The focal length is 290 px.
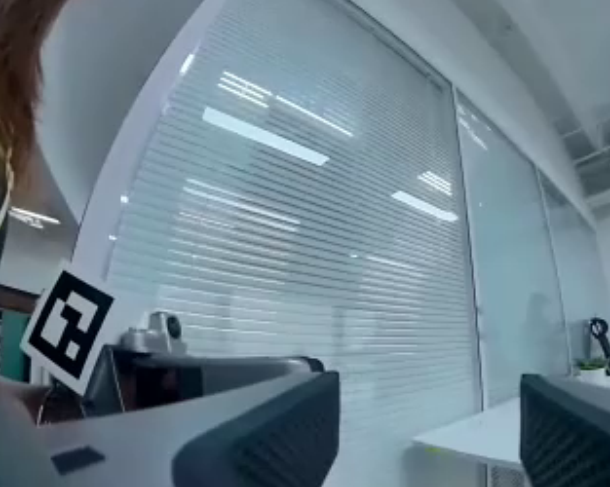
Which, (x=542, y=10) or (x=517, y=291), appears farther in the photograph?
(x=542, y=10)

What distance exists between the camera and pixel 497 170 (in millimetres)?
1354

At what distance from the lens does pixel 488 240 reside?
1109 mm

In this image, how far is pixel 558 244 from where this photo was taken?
1611mm

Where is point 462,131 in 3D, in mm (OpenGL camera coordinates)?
(748, 575, -1253)

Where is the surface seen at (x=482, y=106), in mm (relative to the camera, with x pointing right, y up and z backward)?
(1012, 861, -1443)

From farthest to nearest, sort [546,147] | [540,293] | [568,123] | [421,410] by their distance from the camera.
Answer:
[568,123], [546,147], [540,293], [421,410]

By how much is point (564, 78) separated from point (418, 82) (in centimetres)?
212.5

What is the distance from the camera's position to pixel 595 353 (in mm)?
1604

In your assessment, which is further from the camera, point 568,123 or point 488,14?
point 568,123

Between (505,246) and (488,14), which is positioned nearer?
(505,246)

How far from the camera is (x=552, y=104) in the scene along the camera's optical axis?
2.181 meters

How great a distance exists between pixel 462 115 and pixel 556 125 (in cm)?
243.9

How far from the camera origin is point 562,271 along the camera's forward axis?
5.012 ft

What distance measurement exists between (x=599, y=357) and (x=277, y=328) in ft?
9.318

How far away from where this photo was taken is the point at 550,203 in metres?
1.740

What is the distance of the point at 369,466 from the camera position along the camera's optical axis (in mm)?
635

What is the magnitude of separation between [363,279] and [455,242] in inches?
18.08

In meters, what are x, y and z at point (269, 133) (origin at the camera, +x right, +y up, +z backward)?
(-0.103, 0.286, -0.788)

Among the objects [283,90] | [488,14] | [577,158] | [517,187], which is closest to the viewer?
[283,90]

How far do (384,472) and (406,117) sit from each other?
1.209 m

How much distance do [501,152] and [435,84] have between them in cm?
63.4

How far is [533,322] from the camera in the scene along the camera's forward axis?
1.139 metres
